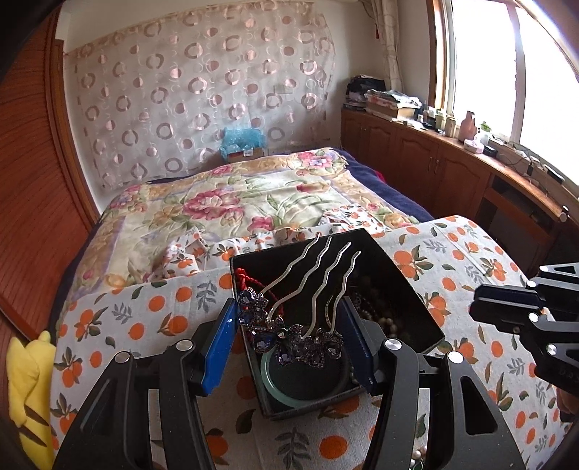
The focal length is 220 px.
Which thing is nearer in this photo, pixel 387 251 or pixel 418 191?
pixel 387 251

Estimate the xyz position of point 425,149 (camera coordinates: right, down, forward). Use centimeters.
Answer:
(88.3, -62.8, 114.9)

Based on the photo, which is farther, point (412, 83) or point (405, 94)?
point (405, 94)

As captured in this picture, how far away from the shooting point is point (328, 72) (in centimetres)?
152.9

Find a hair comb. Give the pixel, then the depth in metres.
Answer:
(290,340), 0.110 metres

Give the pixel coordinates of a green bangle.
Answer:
(275, 391)

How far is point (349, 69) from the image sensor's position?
156.1 centimetres

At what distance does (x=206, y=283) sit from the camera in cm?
22.9

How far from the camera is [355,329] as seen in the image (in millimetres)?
89

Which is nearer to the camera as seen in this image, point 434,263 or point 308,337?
point 308,337

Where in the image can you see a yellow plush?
(25,380)

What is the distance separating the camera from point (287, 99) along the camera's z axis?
161.7cm

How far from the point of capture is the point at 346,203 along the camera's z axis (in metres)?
0.873

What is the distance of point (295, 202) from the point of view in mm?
890

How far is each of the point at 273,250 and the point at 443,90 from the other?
2053 mm

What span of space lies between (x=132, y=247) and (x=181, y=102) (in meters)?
1.348

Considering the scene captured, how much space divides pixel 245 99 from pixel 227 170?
885 millimetres

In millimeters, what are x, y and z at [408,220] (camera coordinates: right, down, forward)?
(460, -97, 773)

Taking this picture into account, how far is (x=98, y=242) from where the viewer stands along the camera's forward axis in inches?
26.50

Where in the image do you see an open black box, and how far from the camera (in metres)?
(416,300), 0.143 metres

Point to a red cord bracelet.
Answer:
[242,274]

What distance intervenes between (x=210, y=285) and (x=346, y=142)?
2.126 meters
